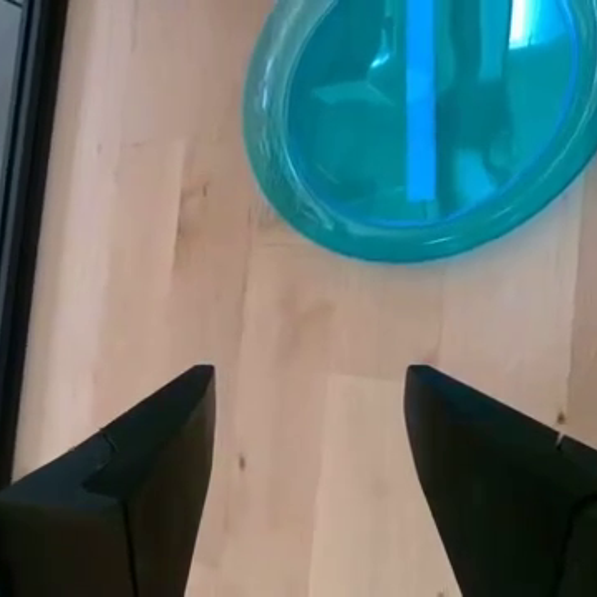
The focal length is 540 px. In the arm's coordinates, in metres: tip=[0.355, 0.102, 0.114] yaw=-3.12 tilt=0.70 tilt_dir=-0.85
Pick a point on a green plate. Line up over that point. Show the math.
Green plate: pixel (431, 105)
Where the gripper would land: (437, 395)
Error right in the image: about 0.007 m
Error up in the image: about 0.120 m
Image right, in the arm's axes = (cos(yaw), sin(yaw)) = (cos(-3.12), sin(-3.12)) = (-1.000, -0.022)
Image up, in the arm's axes = (-sin(yaw), cos(yaw)) = (0.022, -1.000)
Move = error right * image right + error up * image up = 0.007 * (-1.000, -0.022) + 0.120 * (0.022, -1.000) = (-0.004, -0.120) m
Goal = tip + move = (0.355, 0.102) + (-0.004, -0.120) = (0.351, -0.018) m
Length of the move = sqrt((-0.004)^2 + (-0.120)^2) = 0.120 m
Lined up to begin with (within 0.02 m)? 0.120 >= 0.02, so no
